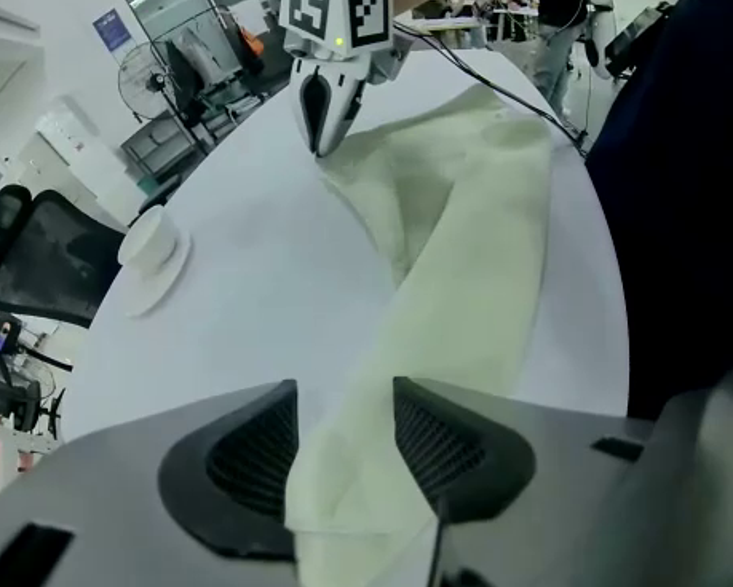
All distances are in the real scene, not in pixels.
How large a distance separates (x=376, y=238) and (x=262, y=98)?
363.2 cm

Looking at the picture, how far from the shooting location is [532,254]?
181 millimetres

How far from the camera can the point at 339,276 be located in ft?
0.71

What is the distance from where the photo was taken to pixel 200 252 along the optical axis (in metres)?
0.27

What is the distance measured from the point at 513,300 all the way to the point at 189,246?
14.92 inches

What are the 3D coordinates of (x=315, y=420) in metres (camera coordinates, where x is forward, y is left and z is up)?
(0.165, 0.036, -0.094)

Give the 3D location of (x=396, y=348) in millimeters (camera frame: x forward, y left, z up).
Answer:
(171, -22, -39)

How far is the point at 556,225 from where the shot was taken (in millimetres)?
195

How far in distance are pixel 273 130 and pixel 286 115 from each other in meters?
0.06

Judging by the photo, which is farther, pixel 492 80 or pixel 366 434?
pixel 492 80

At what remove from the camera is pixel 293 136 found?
0.37m

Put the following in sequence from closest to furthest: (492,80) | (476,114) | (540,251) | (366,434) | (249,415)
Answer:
(249,415), (366,434), (540,251), (476,114), (492,80)

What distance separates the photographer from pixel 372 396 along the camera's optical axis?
16.3 cm

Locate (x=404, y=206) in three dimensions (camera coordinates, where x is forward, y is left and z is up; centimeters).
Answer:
(23.6, -4.1, 8.9)

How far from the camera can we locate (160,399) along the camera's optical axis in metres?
0.19

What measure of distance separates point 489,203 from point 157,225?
397mm

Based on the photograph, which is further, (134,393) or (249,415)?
(134,393)

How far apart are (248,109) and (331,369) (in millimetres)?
3612

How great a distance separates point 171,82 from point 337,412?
338.5 cm

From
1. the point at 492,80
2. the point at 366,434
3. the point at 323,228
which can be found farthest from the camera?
the point at 492,80

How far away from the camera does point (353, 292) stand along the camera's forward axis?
0.21m

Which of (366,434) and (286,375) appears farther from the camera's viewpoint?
(286,375)

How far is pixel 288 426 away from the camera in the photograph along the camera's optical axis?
9.9 centimetres
